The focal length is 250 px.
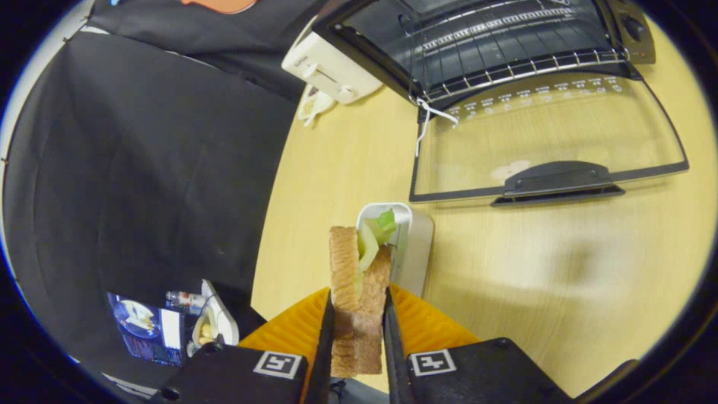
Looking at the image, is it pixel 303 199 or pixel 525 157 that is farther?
pixel 303 199

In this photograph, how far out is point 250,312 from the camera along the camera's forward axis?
2.330 feet

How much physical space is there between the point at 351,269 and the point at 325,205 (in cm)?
25.5

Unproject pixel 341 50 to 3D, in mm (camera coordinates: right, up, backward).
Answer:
(-17, 168, -194)

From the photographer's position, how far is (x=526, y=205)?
0.18 m

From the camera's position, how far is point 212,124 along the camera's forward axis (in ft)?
2.20

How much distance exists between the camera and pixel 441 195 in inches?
8.89

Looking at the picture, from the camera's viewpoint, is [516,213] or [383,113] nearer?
[516,213]

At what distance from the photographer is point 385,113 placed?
354 millimetres

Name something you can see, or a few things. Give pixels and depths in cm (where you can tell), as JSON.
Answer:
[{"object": "small white tray", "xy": [418, 241], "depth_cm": 20.6}, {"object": "wire rack", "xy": [498, 42]}, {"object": "wooden table", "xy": [551, 271], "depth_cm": 14.2}, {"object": "orange plate", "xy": [429, 325], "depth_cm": 9.3}, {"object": "white string", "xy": [452, 118]}, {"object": "white box", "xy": [326, 69], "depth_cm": 31.9}]

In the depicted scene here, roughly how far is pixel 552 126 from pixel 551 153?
1.37 inches

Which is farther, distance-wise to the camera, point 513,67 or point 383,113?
point 383,113

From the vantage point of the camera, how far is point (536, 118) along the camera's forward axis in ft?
0.61

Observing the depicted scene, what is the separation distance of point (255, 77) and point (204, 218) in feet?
1.91

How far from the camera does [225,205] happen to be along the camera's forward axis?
74.6 cm

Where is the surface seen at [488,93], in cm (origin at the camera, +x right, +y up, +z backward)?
(15.5, 14.6, -23.4)

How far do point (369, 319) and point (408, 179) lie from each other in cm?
20.4

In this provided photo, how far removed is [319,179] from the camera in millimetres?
418
